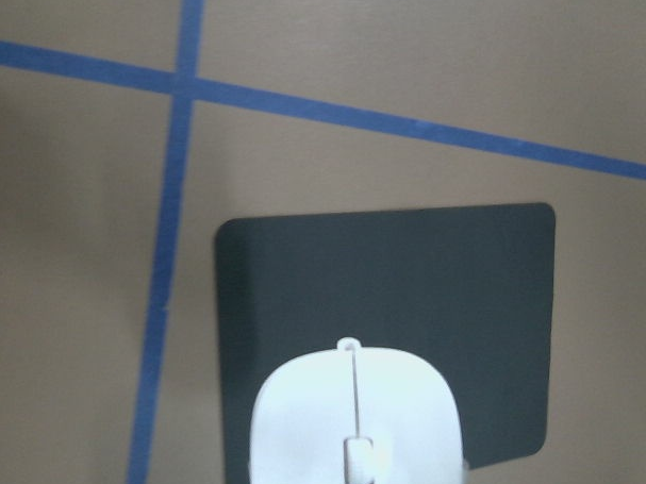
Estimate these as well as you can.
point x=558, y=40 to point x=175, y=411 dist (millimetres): 299
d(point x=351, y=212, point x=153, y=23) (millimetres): 130
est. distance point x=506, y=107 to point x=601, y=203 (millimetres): 97
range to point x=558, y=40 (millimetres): 294
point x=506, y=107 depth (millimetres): 288
